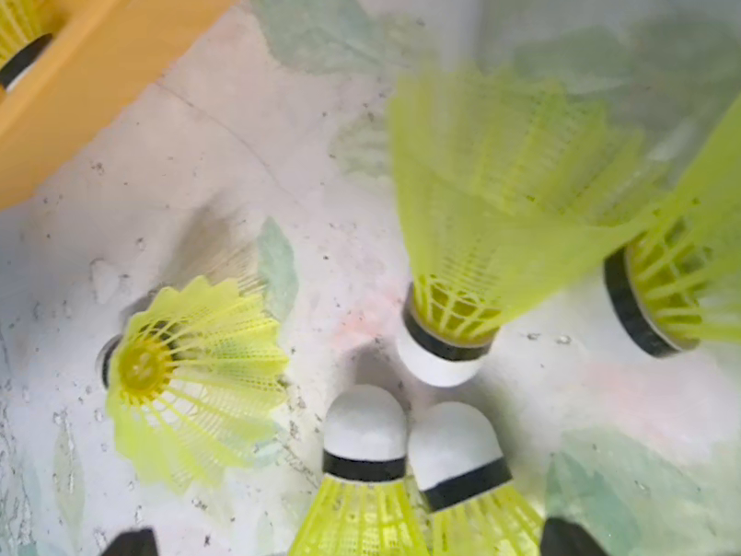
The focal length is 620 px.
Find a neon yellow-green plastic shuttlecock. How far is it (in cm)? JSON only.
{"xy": [198, 360], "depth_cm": 22.2}
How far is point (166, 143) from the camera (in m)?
0.245
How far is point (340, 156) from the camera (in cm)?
20.4
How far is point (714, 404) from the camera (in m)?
0.157
